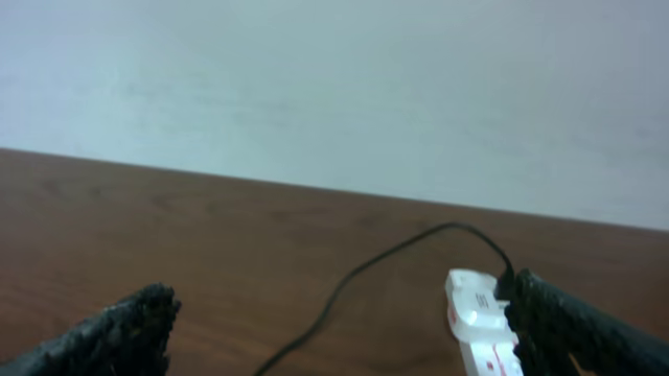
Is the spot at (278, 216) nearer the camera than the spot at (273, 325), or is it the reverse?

the spot at (273, 325)

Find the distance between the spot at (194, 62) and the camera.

54.4 cm

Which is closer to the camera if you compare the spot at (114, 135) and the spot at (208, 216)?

the spot at (208, 216)

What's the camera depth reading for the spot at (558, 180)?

56.1 cm

